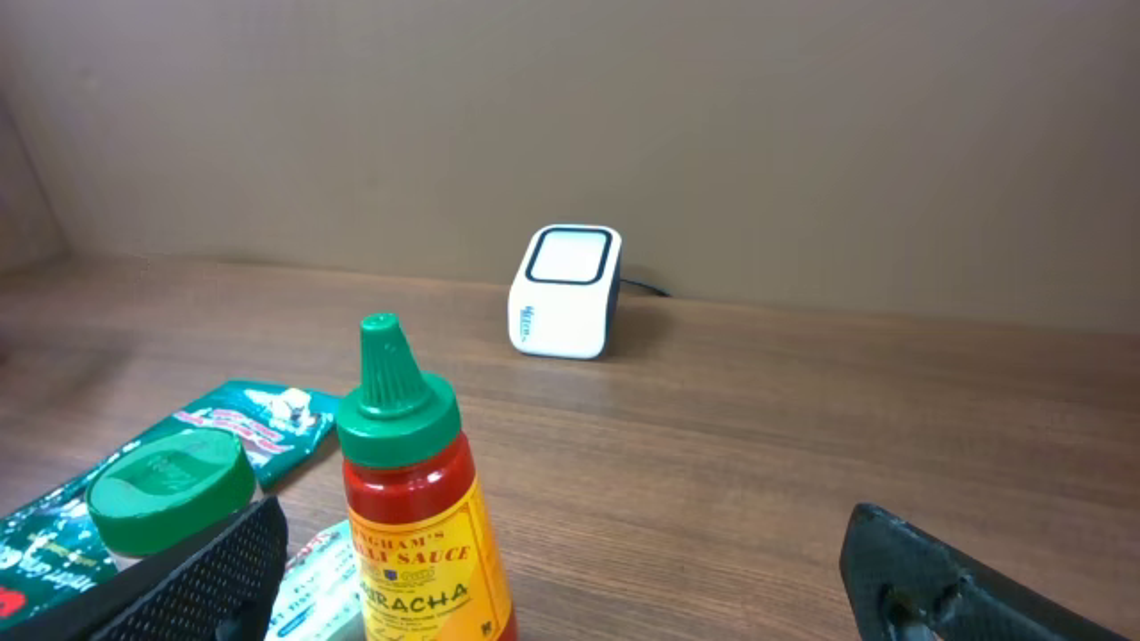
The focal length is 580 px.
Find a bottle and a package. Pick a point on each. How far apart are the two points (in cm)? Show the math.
Bottle: pixel (433, 572), depth ≈ 19.7 cm
Package: pixel (317, 595), depth ≈ 26.1 cm
Difference across the image ≈ 7.8 cm
Depth difference = 26.1 - 19.7 = 6.4 cm
Total distance = √(difference across the image² + depth difference²) = √(7.8² + 6.4²) = 10.1 cm
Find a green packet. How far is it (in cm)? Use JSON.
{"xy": [57, 563], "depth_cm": 31.3}
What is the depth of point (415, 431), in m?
0.179
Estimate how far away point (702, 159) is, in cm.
57.4
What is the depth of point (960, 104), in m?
0.492
